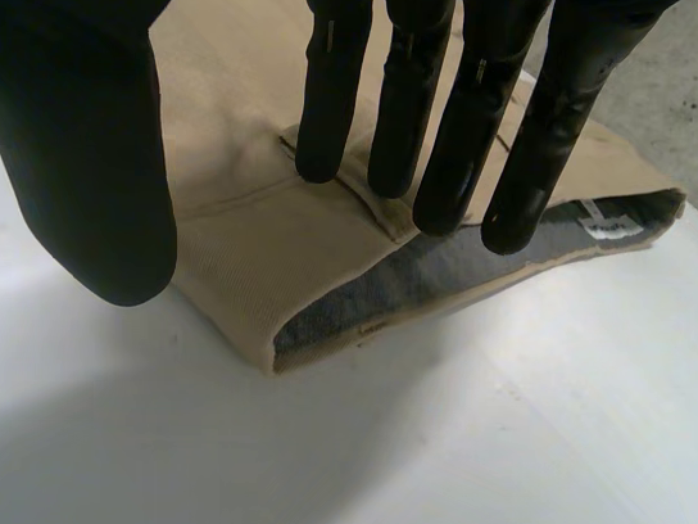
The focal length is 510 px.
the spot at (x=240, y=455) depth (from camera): 5 in
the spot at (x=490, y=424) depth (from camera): 6 in
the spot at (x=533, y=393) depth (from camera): 7 in
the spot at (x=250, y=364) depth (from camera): 5 in
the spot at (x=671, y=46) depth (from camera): 23 in
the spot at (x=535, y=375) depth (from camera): 7 in
